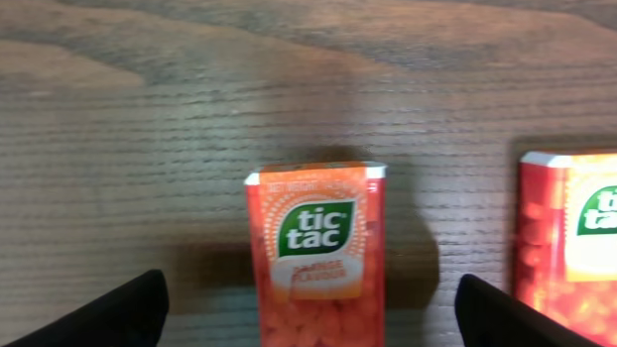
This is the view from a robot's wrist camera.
viewer distance to the orange box at (316, 258): 8.8 cm
distance from camera to point (388, 234): 10.2 cm
estimated 3D distance, point (421, 249) to the orange box at (316, 258): 3.6 cm
